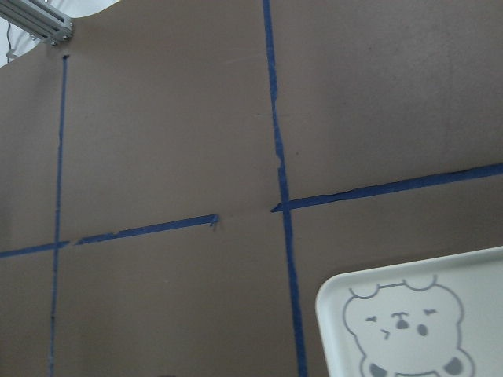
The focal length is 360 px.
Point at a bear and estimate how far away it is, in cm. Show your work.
Location: (404, 326)
Endpoints: (354, 339), (460, 325)
Size in pixels = sqrt((460 - 354)^2 + (339 - 325)^2) = 107 px
Real size: about 9.0 cm
Depth = focal length * real size / size in pixels = 360 * 9.0 / 107 = 30.3 cm
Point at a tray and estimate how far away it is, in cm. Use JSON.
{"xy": [425, 317], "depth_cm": 31.9}
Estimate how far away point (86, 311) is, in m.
0.52
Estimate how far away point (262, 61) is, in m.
0.46
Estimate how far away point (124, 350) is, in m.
0.47
